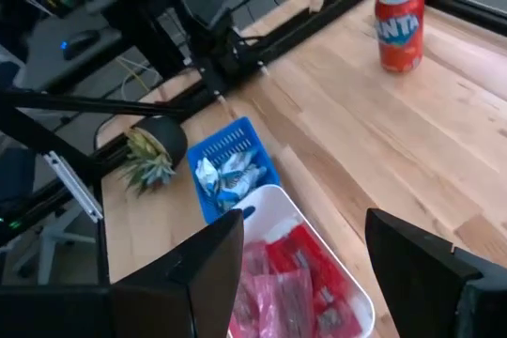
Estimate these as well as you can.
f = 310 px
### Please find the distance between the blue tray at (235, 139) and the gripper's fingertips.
40.9 cm.

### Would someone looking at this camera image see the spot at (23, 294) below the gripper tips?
Yes.

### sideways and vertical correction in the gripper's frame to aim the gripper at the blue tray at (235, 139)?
Left: 8.5 cm, down: 7.6 cm.

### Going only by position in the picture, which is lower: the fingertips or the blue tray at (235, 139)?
The fingertips.

